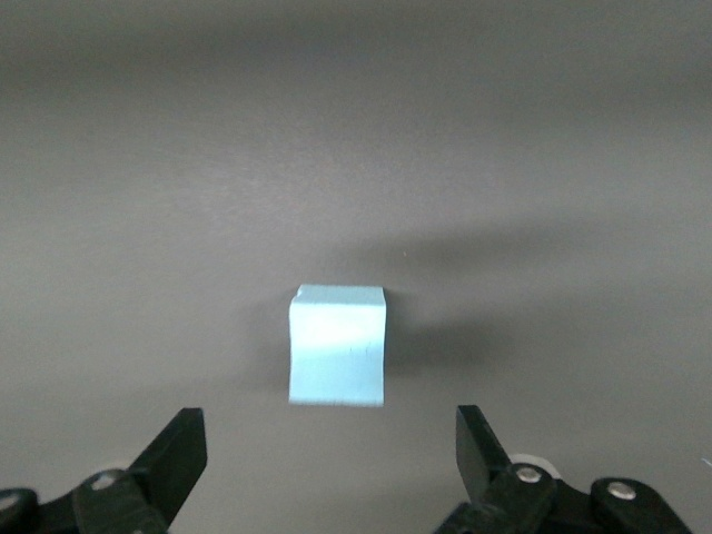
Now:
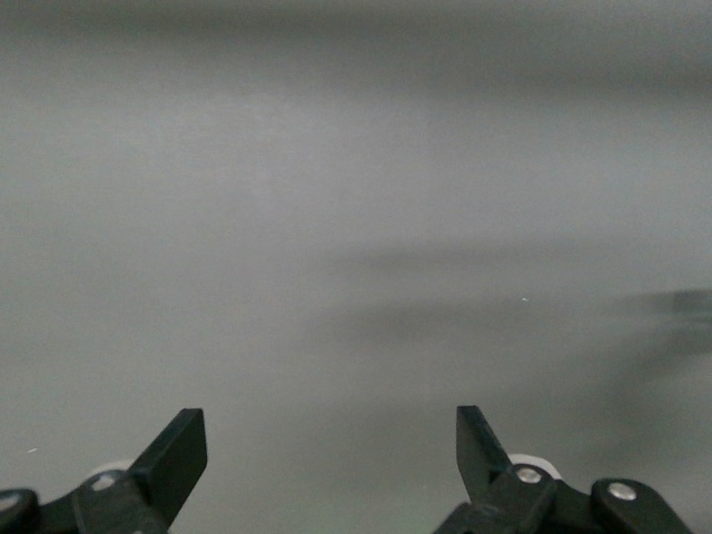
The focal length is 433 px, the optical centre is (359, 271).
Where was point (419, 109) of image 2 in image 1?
[488, 159]
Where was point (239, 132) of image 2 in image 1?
[177, 237]
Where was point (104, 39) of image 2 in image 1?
out of view
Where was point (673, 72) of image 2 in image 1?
out of view
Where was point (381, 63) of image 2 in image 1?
[410, 89]
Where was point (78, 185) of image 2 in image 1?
out of view
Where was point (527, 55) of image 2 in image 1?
[680, 35]
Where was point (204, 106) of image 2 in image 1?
[113, 200]
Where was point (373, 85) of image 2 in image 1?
[400, 127]
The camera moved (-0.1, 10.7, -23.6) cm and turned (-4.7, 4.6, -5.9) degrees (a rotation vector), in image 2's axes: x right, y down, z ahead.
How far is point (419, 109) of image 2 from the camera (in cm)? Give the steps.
In image 1: (488, 159)
Lens distortion: small
Corrected for the turn = (488, 159) rotated by (4.7, -4.6, 5.9) degrees = (466, 135)
Disparity in x = 466 - 419 = 47 px
Pixels from centre = 466 - 359 = 107 px
Depth = (focal length · move right - pixels from centre · move ahead) / disparity = (433 · (-0.1) - 107 · (-23.6)) / 47 = (-43.3 - (-2525.2)) / 47 = 2481.9 / 47 = 52.8 cm
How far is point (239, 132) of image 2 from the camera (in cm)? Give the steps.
In image 1: (177, 237)
Lens distortion: small
Corrected for the turn = (177, 237) rotated by (4.7, -4.6, 5.9) degrees = (139, 178)
Disparity in x = 139 - 239 = -100 px
Pixels from centre = 139 - 359 = -220 px
Depth = (focal length · move right - pixels from centre · move ahead) / disparity = (433 · (-0.1) - (-220) · (-23.6)) / (-100) = (-43.3 - 5192) / (-100) = -5235.3 / (-100) = 52.4 cm
